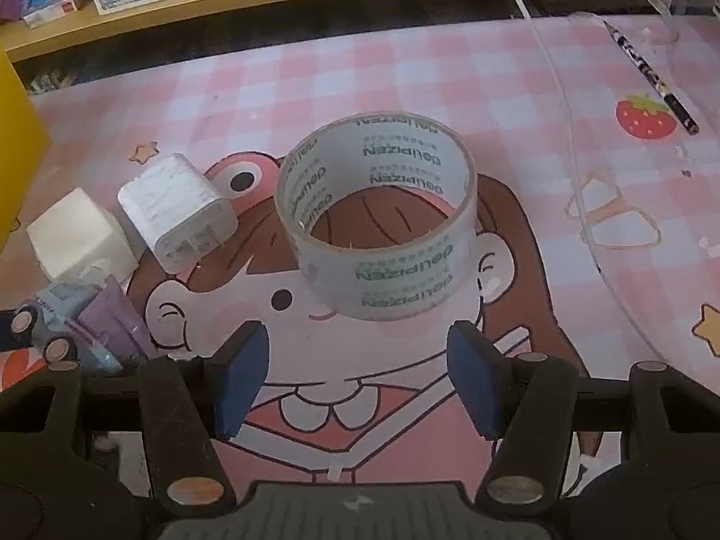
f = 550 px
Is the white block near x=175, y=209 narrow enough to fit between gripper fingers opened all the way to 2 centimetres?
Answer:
no
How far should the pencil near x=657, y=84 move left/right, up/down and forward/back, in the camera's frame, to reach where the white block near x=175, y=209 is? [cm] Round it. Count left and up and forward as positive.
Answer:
(27, -8, -5)
